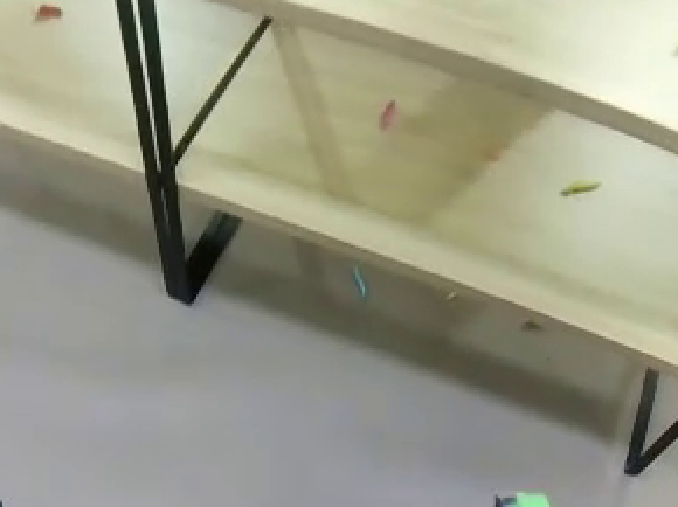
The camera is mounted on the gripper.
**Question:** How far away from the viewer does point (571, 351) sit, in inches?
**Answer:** 27.6 in

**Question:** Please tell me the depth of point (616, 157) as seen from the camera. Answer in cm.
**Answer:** 61.0 cm

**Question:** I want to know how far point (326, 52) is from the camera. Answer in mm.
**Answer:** 651 mm

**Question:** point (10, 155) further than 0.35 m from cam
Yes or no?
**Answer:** yes

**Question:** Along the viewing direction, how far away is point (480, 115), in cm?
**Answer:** 62.3 cm

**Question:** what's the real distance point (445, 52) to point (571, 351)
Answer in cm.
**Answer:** 37.8 cm

